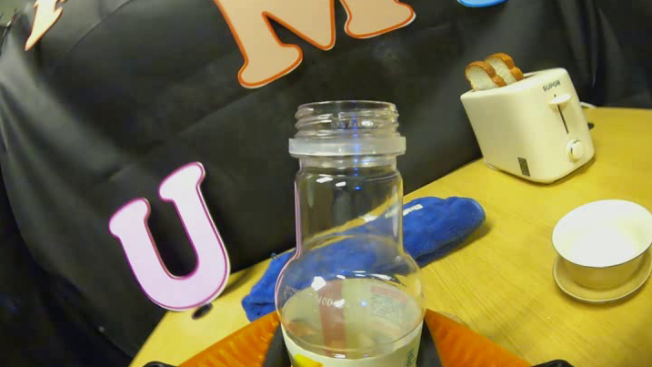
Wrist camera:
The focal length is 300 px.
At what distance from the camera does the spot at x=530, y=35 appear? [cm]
51.4
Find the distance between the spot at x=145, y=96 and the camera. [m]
0.503
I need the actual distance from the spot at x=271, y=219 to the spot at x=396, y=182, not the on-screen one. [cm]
53.1
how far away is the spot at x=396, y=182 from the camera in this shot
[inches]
3.9
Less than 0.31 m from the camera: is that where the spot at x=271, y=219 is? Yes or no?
no
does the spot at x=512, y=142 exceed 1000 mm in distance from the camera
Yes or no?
no
